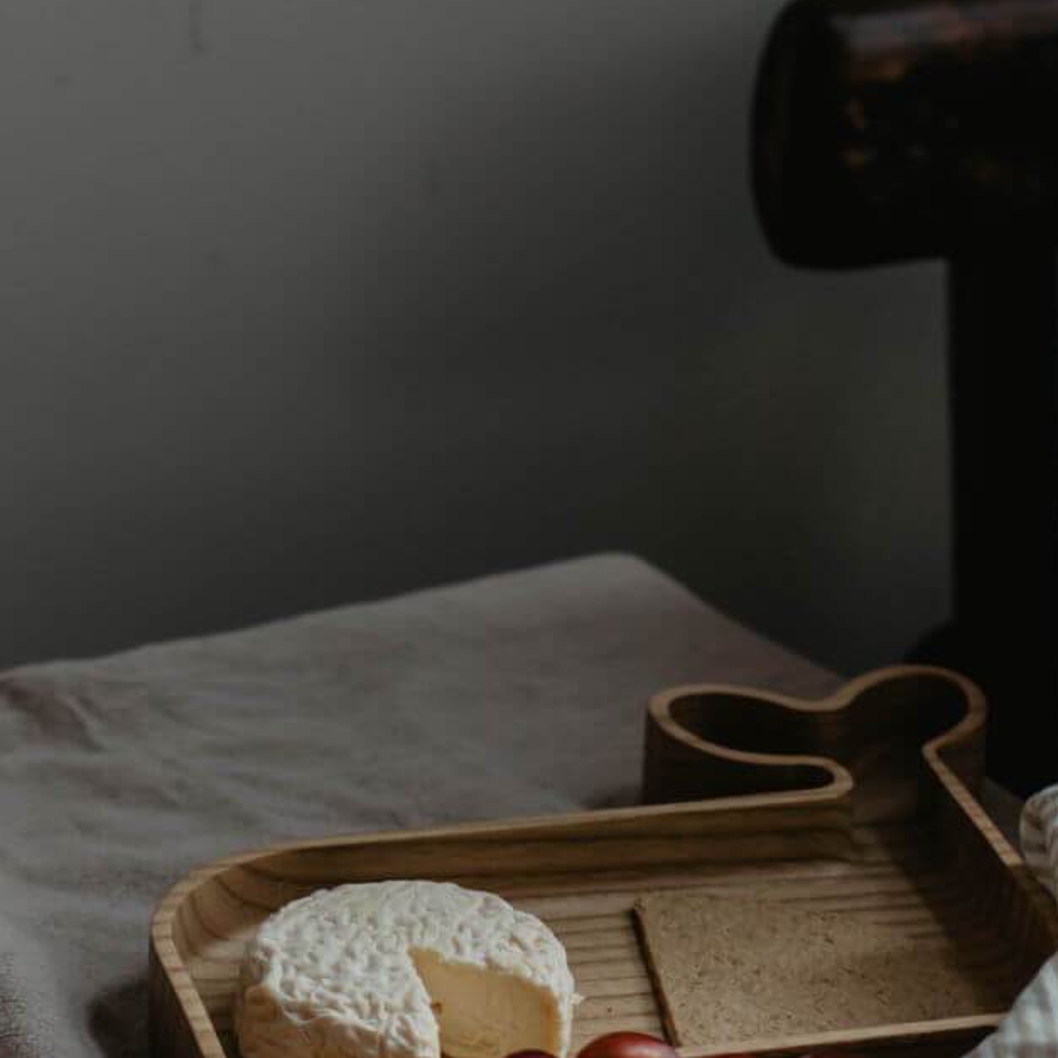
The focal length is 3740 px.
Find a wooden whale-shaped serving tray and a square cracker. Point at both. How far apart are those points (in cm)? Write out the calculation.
Wooden whale-shaped serving tray: pixel (588, 878), depth ≈ 86.9 cm
Square cracker: pixel (797, 967), depth ≈ 83.1 cm
Offset across the image ≈ 4.7 cm
Depth offset = 86.9 - 83.1 = 3.8 cm
Total distance = sqrt(offset across the image^2 + depth offset^2) = sqrt(4.7^2 + 3.8^2) = 6.0 cm
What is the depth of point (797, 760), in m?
0.88
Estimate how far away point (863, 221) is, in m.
1.10
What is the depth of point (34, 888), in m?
0.89
